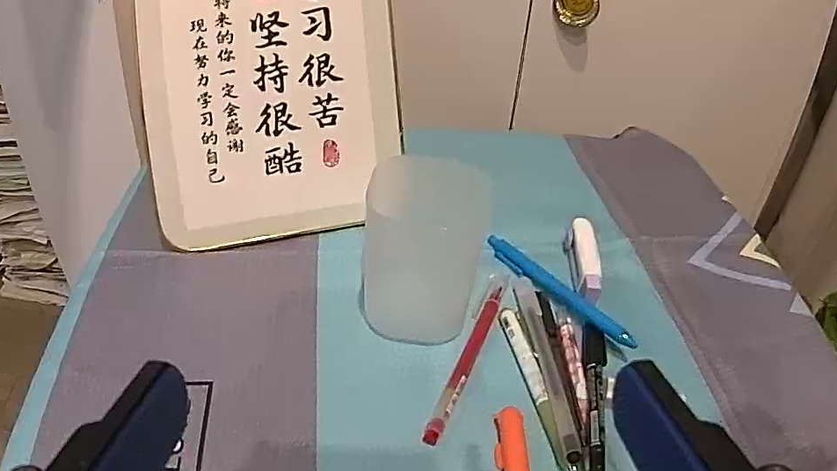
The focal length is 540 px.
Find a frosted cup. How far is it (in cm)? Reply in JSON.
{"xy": [402, 239], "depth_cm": 27.8}
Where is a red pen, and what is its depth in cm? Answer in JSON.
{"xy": [490, 306], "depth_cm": 35.4}
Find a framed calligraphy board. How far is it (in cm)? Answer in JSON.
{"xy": [265, 40], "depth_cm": 36.3}
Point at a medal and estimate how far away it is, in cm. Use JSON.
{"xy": [578, 4], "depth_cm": 64.3}
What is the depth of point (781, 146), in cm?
79.6
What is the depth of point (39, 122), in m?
0.67
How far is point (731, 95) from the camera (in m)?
0.74
